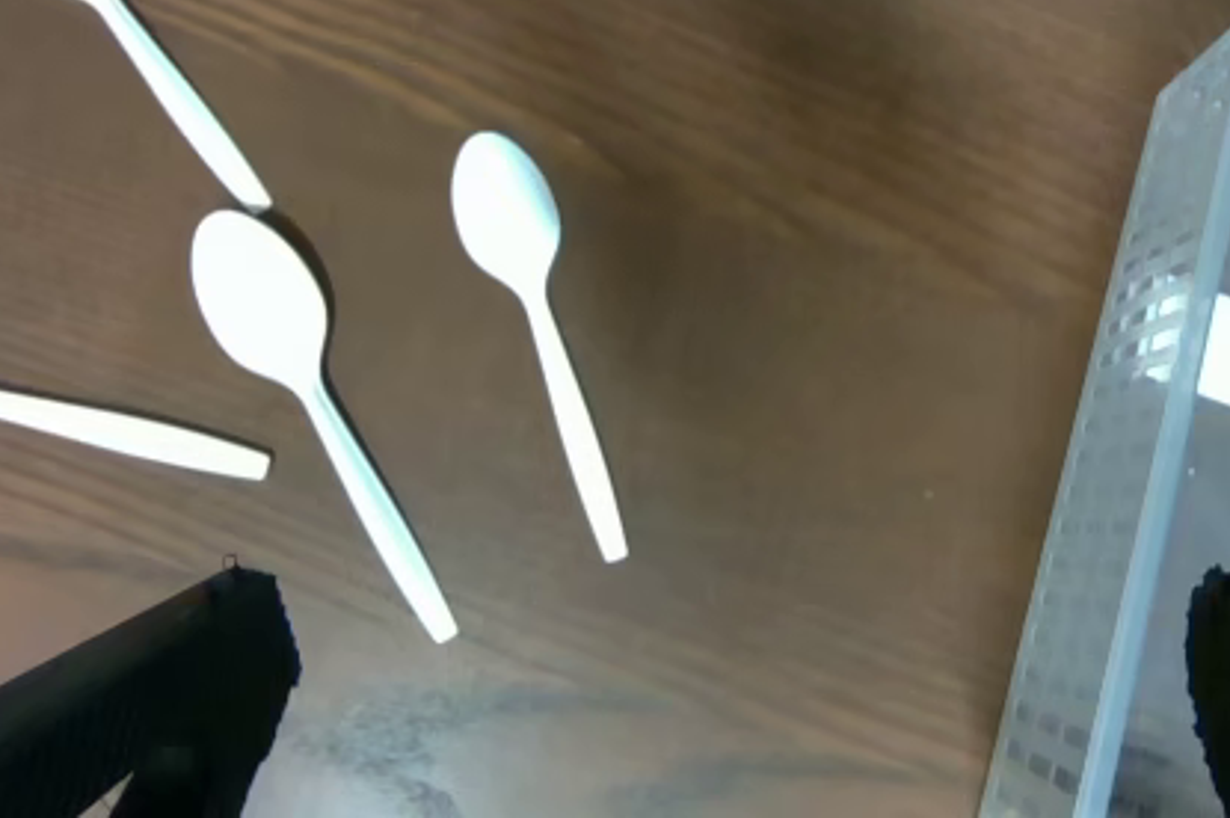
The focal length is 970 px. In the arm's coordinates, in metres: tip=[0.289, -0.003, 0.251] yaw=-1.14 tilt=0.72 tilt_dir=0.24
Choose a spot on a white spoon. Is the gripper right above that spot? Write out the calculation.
White spoon: at (256, 286)
Spot straight below the gripper: (597, 554)
Offset right in the picture ≈ -0.126 m
Offset up in the picture ≈ 0.091 m
Picture right, in the arm's axes = (cos(yaw), sin(yaw)) = (cos(-1.14), sin(-1.14)) = (0.418, -0.909)
Picture up, in the arm's axes = (-sin(yaw), cos(yaw)) = (0.909, 0.418)
Move = offset right × picture right + offset up × picture up = -0.126 × (0.418, -0.909) + 0.091 × (0.909, 0.418) = (0.030, 0.153) m
Target = tip + move = (0.289, -0.003) + (0.030, 0.153) = (0.319, 0.150) m
Distance to move = √(0.030² + 0.153²) = 0.156 m
Lined up (within 0.02 m)? 0.156 ≥ 0.02, so no
